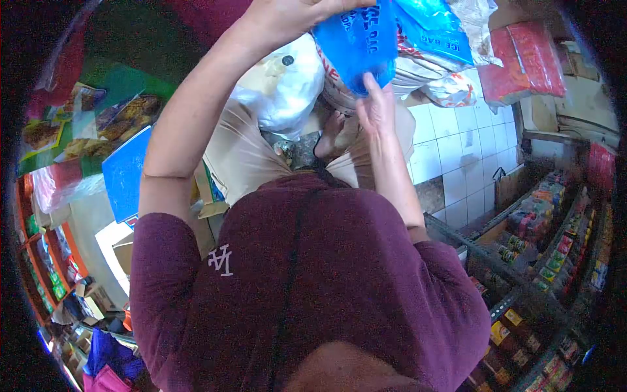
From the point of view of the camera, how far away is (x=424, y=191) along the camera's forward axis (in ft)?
3.231

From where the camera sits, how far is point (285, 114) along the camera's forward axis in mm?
500

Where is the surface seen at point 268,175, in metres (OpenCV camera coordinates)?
(-0.124, -0.063, 0.454)

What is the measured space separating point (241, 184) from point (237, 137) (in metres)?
0.107

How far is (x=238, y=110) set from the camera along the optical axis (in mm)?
386

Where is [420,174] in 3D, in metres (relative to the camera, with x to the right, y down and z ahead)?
(0.512, -0.143, 0.947)

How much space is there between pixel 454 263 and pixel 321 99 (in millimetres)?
714

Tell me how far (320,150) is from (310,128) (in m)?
0.126

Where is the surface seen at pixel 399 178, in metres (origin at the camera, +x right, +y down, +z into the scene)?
(0.136, -0.042, 0.333)

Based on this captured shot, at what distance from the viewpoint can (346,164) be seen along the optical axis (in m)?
0.485

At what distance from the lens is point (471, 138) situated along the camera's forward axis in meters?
0.928

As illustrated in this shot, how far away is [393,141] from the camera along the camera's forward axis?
0.324 m

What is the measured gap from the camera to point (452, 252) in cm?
26.0

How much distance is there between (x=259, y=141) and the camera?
433mm

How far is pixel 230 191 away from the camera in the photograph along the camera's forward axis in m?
0.429
